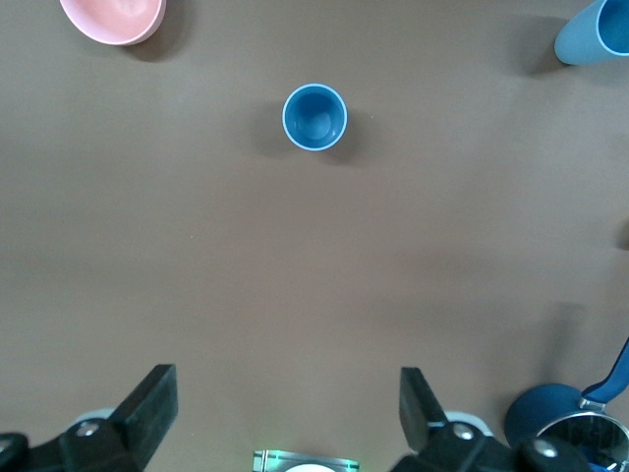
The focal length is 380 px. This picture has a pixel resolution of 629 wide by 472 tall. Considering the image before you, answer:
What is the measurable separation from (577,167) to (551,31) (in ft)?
0.652

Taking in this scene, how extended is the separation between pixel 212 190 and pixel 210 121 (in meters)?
0.103

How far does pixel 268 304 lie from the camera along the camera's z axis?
0.635 meters

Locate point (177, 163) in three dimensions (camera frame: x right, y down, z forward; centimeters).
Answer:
(-21.5, -11.4, 58.5)

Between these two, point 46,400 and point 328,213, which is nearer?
point 328,213

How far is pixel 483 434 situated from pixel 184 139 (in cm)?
57.0

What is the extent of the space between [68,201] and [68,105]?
14.7 cm

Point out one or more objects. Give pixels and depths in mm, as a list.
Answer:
- navy saucepan [550, 419]: 583 mm

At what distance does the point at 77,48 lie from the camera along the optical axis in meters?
0.550

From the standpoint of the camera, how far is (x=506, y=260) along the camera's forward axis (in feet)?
1.991

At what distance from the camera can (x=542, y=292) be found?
618 millimetres

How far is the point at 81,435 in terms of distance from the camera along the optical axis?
0.102 m

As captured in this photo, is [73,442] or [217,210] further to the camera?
[217,210]

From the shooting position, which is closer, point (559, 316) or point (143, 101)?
point (143, 101)

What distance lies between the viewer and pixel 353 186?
586 millimetres

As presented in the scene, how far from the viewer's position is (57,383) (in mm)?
681

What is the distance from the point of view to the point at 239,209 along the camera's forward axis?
599 mm

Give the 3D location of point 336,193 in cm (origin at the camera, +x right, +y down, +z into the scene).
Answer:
(3.0, -6.8, 58.9)
